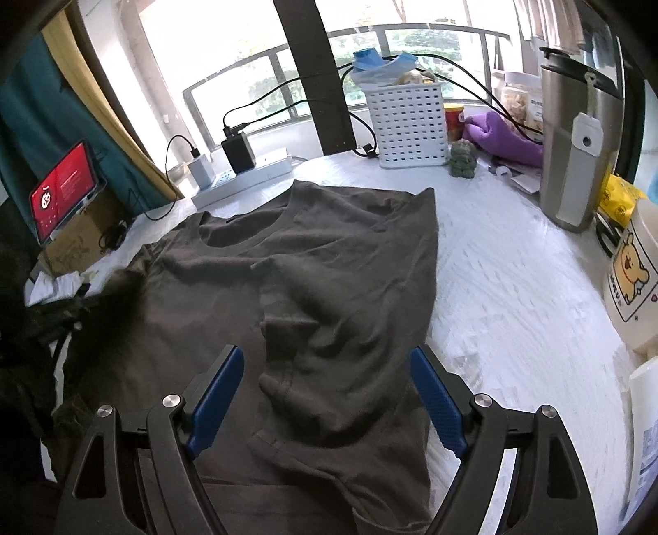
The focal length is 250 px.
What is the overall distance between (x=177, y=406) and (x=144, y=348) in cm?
20.9

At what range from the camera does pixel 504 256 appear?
16.9cm

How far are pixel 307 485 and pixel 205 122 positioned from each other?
7.392 feet

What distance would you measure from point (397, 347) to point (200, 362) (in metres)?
0.15

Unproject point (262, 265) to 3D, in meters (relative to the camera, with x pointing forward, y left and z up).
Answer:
(0.218, 0.057, 0.014)

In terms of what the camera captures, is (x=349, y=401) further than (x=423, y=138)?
No

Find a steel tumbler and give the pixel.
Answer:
(557, 151)

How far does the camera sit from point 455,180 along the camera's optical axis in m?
0.25

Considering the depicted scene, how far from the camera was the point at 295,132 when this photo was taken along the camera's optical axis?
5.262 feet

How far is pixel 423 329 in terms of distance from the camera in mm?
141

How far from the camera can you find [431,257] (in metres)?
0.17

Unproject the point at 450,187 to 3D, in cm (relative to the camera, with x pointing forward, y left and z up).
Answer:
(24.6, -13.7, 10.4)

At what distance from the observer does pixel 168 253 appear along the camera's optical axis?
302 mm

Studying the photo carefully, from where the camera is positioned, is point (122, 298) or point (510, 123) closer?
point (510, 123)

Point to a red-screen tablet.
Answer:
[62, 189]

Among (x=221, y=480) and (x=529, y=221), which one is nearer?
(x=221, y=480)

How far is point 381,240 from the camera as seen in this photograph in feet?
0.67

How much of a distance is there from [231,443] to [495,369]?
17.2 centimetres

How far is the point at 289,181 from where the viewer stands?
1.189 ft

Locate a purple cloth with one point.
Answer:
(502,140)

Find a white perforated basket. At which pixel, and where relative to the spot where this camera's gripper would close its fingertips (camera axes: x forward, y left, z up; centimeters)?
(407, 124), offset (12.1, -9.5, 22.5)

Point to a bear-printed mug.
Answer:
(633,280)

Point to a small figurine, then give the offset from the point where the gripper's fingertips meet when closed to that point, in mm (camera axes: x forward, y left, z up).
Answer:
(464, 159), offset (106, -155, 176)
